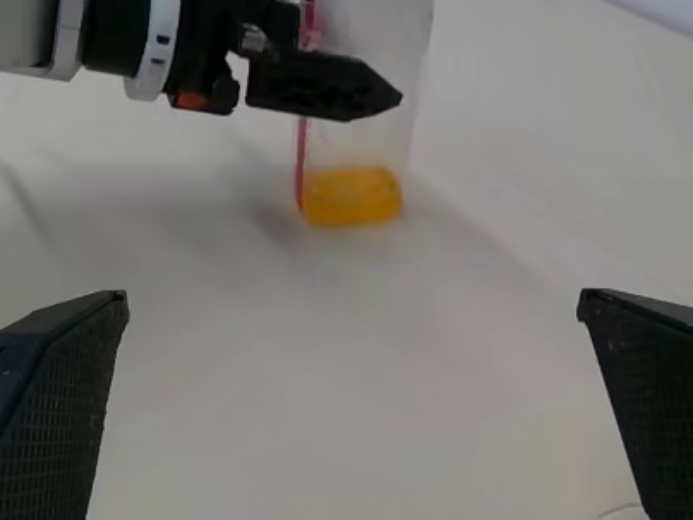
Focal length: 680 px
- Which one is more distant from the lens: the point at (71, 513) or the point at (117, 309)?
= point at (117, 309)
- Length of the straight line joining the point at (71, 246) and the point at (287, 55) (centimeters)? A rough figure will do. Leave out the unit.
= 13
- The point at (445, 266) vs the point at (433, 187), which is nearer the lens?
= point at (445, 266)
